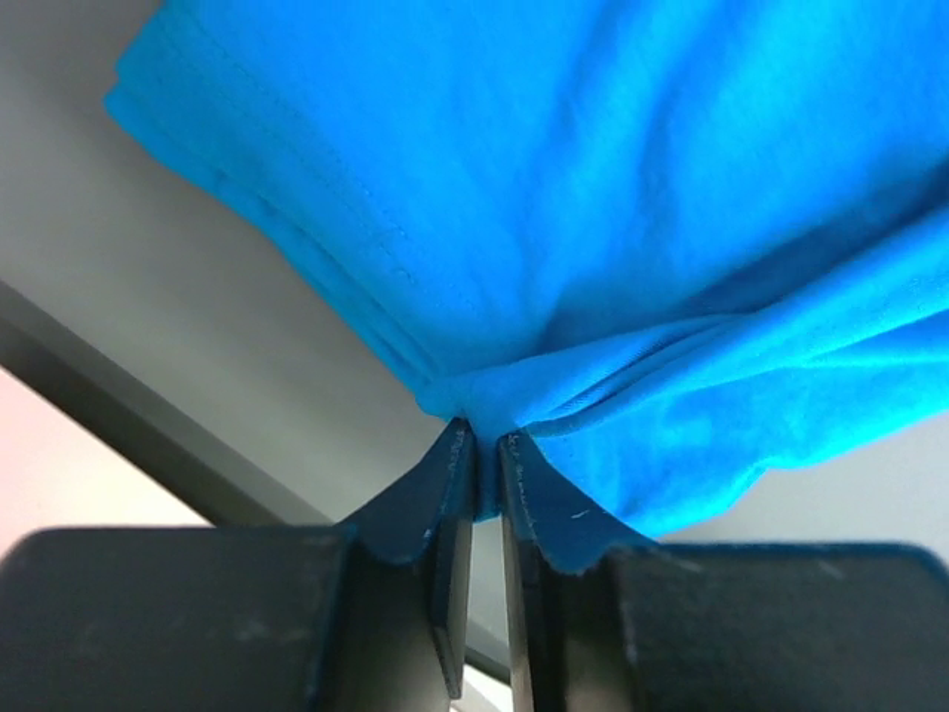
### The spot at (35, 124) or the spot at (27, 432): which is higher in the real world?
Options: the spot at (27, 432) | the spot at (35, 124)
the spot at (27, 432)

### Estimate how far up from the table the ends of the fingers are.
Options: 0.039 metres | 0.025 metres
0.025 metres

